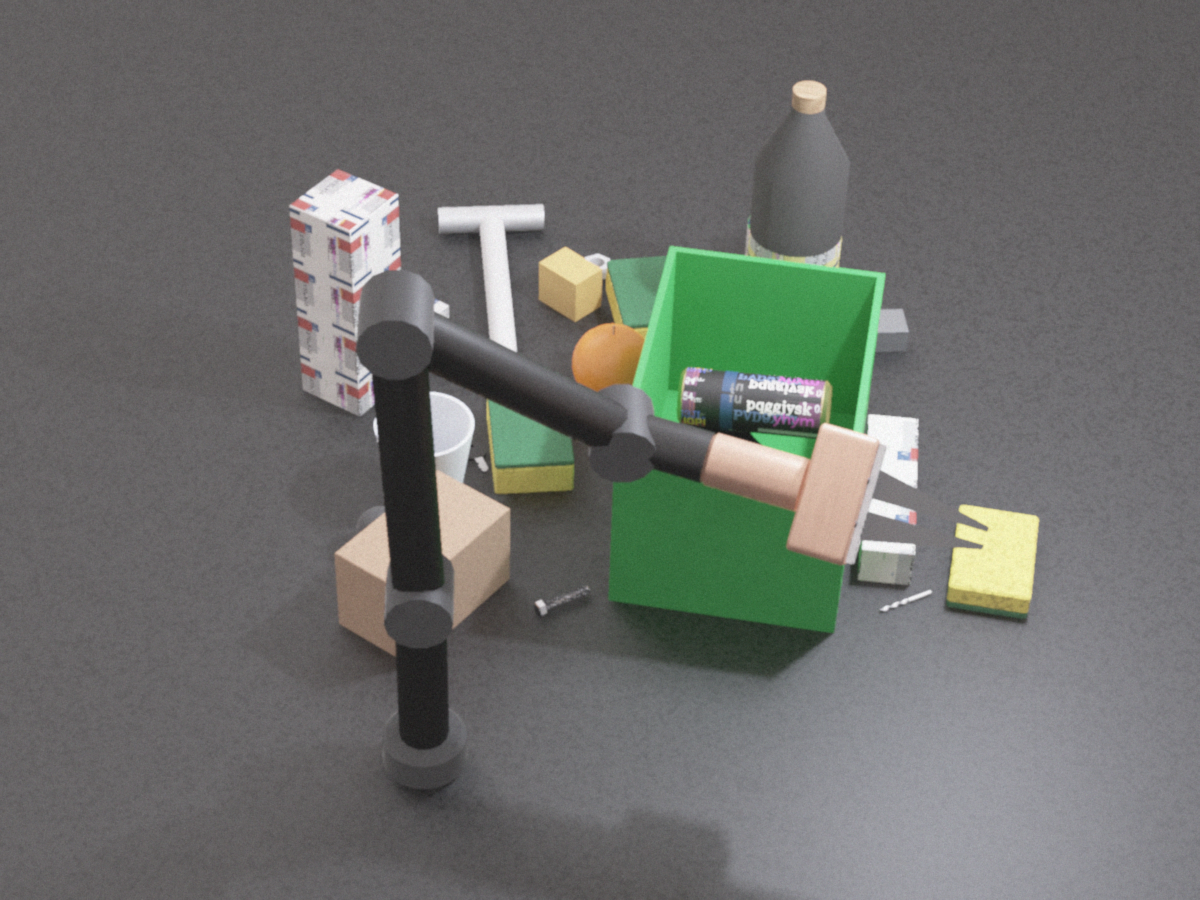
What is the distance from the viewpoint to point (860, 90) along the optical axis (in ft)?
8.89

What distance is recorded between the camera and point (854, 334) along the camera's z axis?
2208mm

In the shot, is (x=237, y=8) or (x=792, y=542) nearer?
(x=792, y=542)

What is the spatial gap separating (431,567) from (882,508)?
1.706 ft

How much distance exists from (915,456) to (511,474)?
0.37m

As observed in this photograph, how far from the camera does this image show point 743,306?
221.0 cm

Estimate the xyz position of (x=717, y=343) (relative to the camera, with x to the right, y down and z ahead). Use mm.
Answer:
(112, -101, 2245)

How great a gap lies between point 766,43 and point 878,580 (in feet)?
2.97

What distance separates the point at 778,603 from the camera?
2043mm

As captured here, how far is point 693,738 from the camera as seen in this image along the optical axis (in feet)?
6.43

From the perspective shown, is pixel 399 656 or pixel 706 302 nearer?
pixel 399 656

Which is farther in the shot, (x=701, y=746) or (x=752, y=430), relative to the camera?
(x=752, y=430)

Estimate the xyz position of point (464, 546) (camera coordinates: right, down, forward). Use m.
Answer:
(-0.115, 0.082, 2.001)

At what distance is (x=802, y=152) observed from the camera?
7.044 ft

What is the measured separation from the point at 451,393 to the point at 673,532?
365 millimetres

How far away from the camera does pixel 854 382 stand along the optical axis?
2.25 m

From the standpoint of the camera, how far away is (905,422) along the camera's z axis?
7.250 ft
